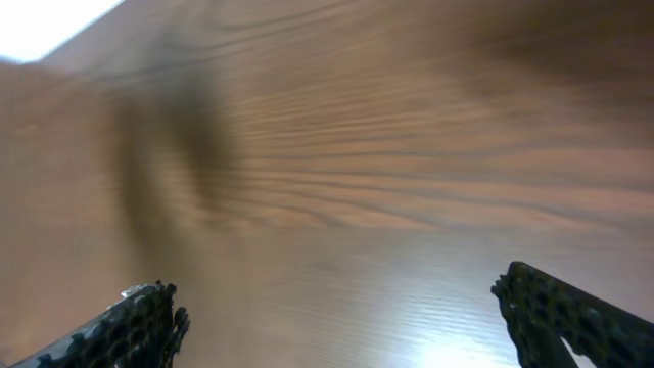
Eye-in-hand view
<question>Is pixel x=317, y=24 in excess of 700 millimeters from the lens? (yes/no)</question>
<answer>No.</answer>
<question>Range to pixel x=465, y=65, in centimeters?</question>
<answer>23.8 centimeters.</answer>
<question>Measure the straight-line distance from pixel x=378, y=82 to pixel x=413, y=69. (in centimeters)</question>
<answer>3.0 centimeters.</answer>
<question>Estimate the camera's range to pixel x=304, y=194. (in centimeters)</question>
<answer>31.1 centimeters.</answer>
